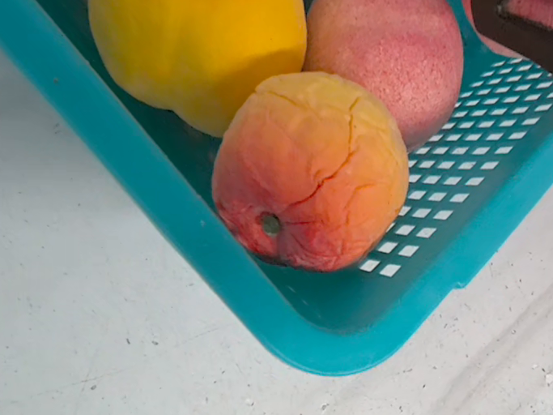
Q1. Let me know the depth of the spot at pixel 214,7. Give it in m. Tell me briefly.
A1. 0.204 meters, roughly.

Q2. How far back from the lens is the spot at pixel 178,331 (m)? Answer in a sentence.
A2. Its depth is about 0.258 meters.

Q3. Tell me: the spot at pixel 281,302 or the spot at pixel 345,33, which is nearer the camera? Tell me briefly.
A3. Going with the spot at pixel 281,302.

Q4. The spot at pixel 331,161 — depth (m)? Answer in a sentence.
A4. It's roughly 0.179 meters from the lens.

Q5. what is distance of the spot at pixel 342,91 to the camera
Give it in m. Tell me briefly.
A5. 0.189 meters from the camera.

